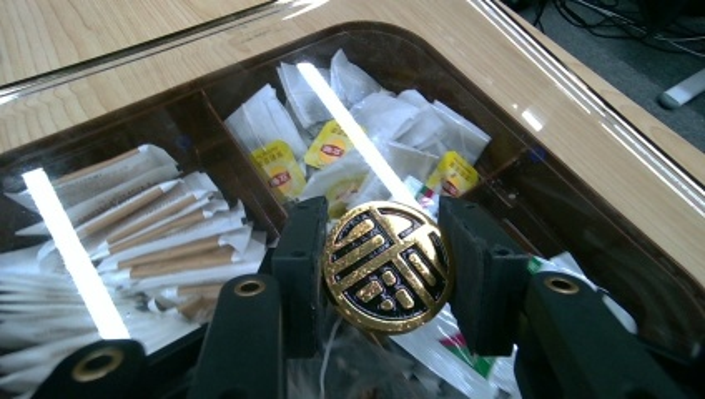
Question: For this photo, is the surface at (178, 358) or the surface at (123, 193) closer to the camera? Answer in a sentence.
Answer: Of the surface at (178, 358) and the surface at (123, 193), the lower depth value goes to the surface at (178, 358).

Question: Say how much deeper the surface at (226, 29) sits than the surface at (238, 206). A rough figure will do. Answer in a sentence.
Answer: Along the optical axis, the surface at (226, 29) is offset behind the surface at (238, 206) by 10 centimetres.

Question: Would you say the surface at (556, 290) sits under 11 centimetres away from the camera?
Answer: Yes.

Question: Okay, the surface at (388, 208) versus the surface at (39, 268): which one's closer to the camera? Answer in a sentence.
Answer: The nearer to the camera, of the surface at (388, 208) and the surface at (39, 268), is the surface at (388, 208).

